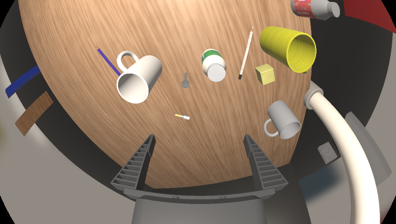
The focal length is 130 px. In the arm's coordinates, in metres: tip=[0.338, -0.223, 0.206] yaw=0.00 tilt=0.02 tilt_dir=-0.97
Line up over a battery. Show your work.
Battery: at (182, 116)
Where the gripper would land: (198, 70)
Offset right in the image ≈ -0.050 m
Offset up in the image ≈ -0.136 m
Image right, in the arm's axes = (cos(yaw), sin(yaw)) = (cos(0.00), sin(0.00)) = (1.000, 0.000)
Image up, in the arm's axes = (-sin(yaw), cos(yaw)) = (0.000, 1.000)
Move = offset right · image right + offset up · image up = -0.050 · (1.000, 0.000) + (-0.136) · (0.000, 1.000) = (-0.050, -0.136) m
Target = tip + move = (0.338, -0.223) + (-0.050, -0.136) = (0.288, -0.359) m
Length of the move = √((-0.050)² + (-0.136)²) = 0.145 m
Lined up before moving (within 0.02 m)? 0.145 ≥ 0.02, so no
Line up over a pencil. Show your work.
Pencil: at (246, 54)
Where the gripper would land: (198, 70)
Offset right in the image ≈ 0.112 m
Offset up in the image ≈ 0.049 m
Image right, in the arm's axes = (cos(yaw), sin(yaw)) = (cos(0.00), sin(0.00)) = (1.000, 0.000)
Image up, in the arm's axes = (-sin(yaw), cos(yaw)) = (0.000, 1.000)
Move = offset right · image right + offset up · image up = 0.112 · (1.000, 0.000) + 0.049 · (0.000, 1.000) = (0.112, 0.049) m
Target = tip + move = (0.338, -0.223) + (0.112, 0.049) = (0.450, -0.174) m
Length of the move = √(0.112² + 0.049²) = 0.122 m
Lined up before moving (within 0.02 m)? 0.122 ≥ 0.02, so no
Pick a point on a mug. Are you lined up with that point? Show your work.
Mug: at (134, 83)
Where the gripper would land: (198, 70)
Offset right in the image ≈ -0.147 m
Offset up in the image ≈ -0.002 m
Image right, in the arm's axes = (cos(yaw), sin(yaw)) = (cos(0.00), sin(0.00)) = (1.000, 0.000)
Image up, in the arm's axes = (-sin(yaw), cos(yaw)) = (0.000, 1.000)
Move = offset right · image right + offset up · image up = -0.147 · (1.000, 0.000) + (-0.002) · (0.000, 1.000) = (-0.147, -0.002) m
Target = tip + move = (0.338, -0.223) + (-0.147, -0.002) = (0.191, -0.225) m
Length of the move = √((-0.147)² + (-0.002)²) = 0.147 m
Lined up (within 0.02 m)? 0.147 ≥ 0.02, so no
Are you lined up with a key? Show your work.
Key: at (185, 82)
Where the gripper would land: (198, 70)
Offset right in the image ≈ -0.033 m
Offset up in the image ≈ -0.029 m
Image right, in the arm's axes = (cos(yaw), sin(yaw)) = (cos(0.00), sin(0.00)) = (1.000, 0.000)
Image up, in the arm's axes = (-sin(yaw), cos(yaw)) = (0.000, 1.000)
Move = offset right · image right + offset up · image up = -0.033 · (1.000, 0.000) + (-0.029) · (0.000, 1.000) = (-0.033, -0.029) m
Target = tip + move = (0.338, -0.223) + (-0.033, -0.029) = (0.305, -0.252) m
Length of the move = √((-0.033)² + (-0.029)²) = 0.044 m
Lined up (within 0.02 m)? 0.044 ≥ 0.02, so no
